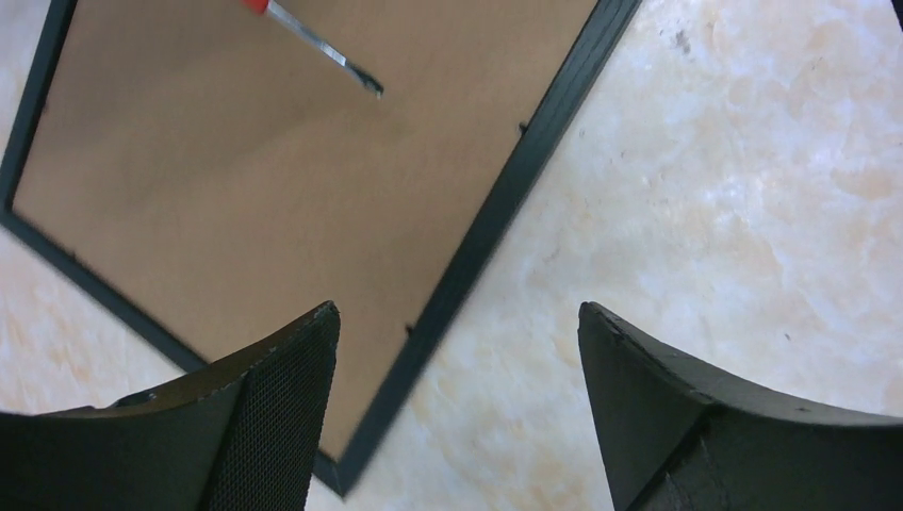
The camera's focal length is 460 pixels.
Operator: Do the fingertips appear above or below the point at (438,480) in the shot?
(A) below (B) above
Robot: B
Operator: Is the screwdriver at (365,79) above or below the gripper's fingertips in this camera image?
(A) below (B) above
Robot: B
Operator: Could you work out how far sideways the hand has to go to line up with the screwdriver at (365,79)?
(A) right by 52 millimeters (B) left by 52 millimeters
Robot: B
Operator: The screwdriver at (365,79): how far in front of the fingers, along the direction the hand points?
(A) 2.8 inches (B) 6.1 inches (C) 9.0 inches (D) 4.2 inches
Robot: B
